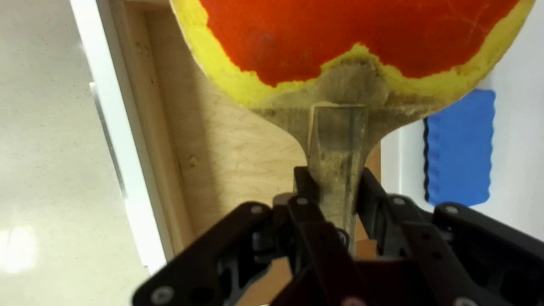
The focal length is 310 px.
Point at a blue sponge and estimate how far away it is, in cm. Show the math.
Position in the image: (461, 148)
Edges: (424, 145), (492, 148)
Apparent size = sqrt((492 - 424)^2 + (148 - 145)^2) = 68 px
Actual size ≈ 6.1 cm
Depth = focal length * actual size / apparent size = 310 * 6.1 / 68 = 27.8 cm
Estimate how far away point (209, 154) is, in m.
0.420
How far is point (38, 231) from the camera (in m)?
0.413
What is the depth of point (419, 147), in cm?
28.5
